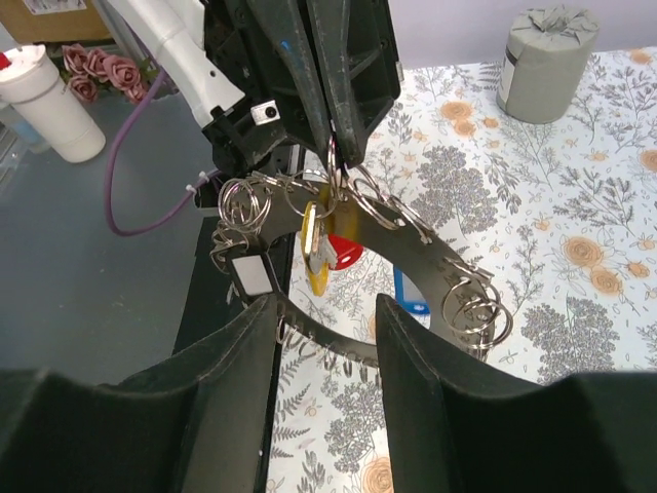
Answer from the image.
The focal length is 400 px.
| the surface at column 37, row 89 to the surface at column 129, row 89 straight line | 7 inches. |
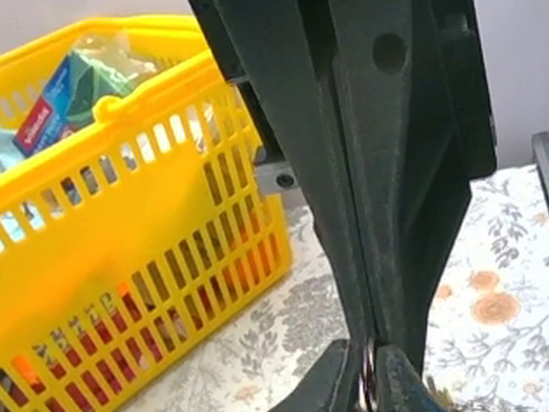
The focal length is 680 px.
| the surface at column 461, row 58 to the surface at column 110, row 405 straight line | 19 inches. |
